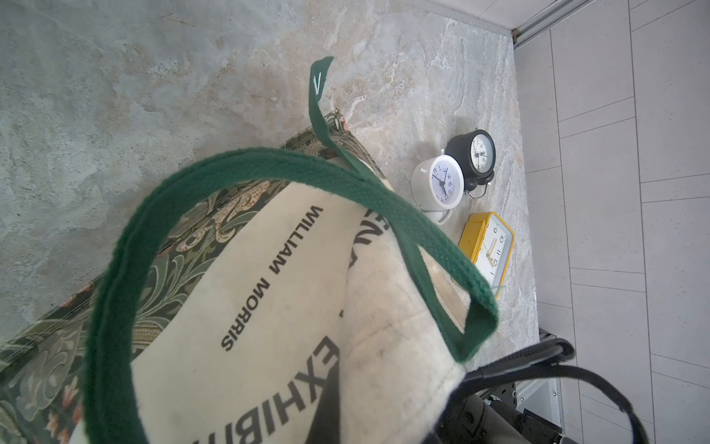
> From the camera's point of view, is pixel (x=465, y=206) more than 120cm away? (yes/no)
no
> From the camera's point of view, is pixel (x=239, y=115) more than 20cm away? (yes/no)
yes
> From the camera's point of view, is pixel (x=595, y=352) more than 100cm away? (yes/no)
no
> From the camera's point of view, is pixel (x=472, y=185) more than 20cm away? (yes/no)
yes
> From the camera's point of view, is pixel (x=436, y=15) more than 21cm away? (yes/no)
yes
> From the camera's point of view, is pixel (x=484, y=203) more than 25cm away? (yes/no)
yes
